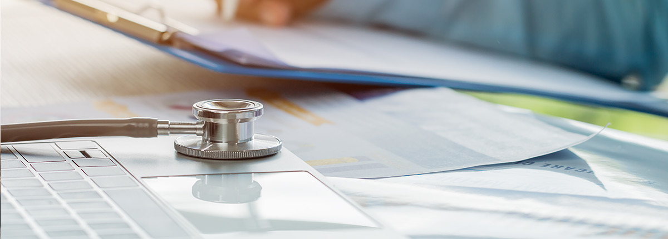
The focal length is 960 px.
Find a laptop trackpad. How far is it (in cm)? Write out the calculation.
Location: (258, 202)
Endpoints: (146, 183), (377, 225)
Span in pixels = √((377 - 146)² + (225 - 183)²) = 235 px
Real span ≈ 8.8 cm
Depth = focal length · real span / span in pixels = 960 · 8.8 / 235 = 35.9 cm
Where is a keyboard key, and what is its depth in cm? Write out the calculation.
Location: (38, 152)
Endpoints: (14, 148), (64, 159)
Span in pixels = √((64 - 14)² + (159 - 148)²) = 51 px
Real span ≈ 2.2 cm
Depth = focal length · real span / span in pixels = 960 · 2.2 / 51 = 41.4 cm
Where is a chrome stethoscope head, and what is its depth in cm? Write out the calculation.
Location: (227, 132)
Endpoints: (176, 139), (280, 142)
Span in pixels = √((280 - 176)² + (142 - 139)²) = 104 px
Real span ≈ 4.5 cm
Depth = focal length · real span / span in pixels = 960 · 4.5 / 104 = 41.5 cm
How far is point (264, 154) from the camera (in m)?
0.411
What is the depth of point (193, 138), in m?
0.423
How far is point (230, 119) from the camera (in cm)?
40.5
